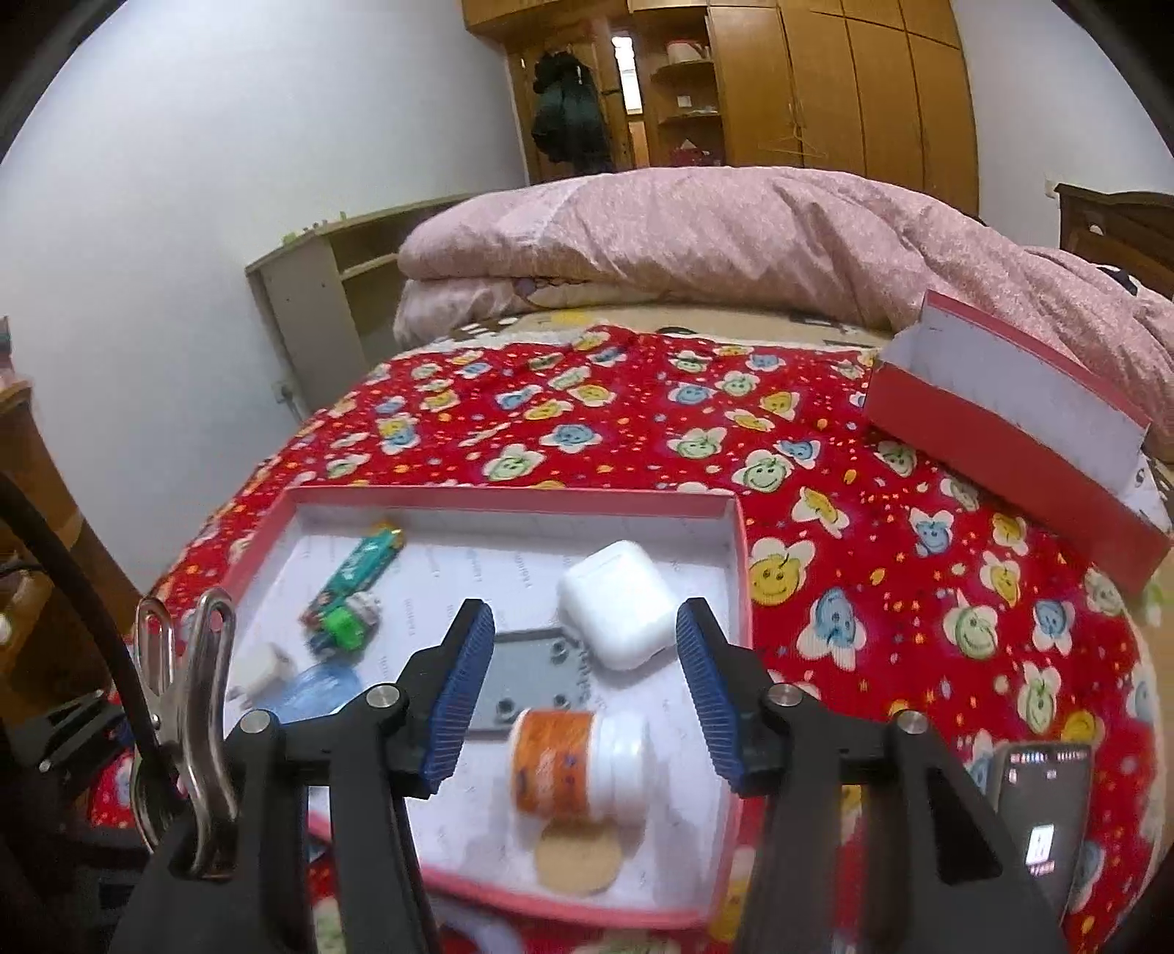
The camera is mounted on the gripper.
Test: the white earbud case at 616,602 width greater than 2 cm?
yes

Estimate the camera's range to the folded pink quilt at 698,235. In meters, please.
0.553 m

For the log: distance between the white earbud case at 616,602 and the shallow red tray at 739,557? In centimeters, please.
5.5 cm

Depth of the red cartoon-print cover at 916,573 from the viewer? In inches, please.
7.2 in

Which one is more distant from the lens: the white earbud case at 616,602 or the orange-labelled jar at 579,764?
the white earbud case

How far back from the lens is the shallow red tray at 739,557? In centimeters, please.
18.0 cm

